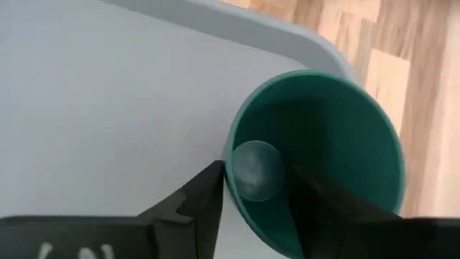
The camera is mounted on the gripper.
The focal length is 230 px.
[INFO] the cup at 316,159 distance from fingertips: 42 mm
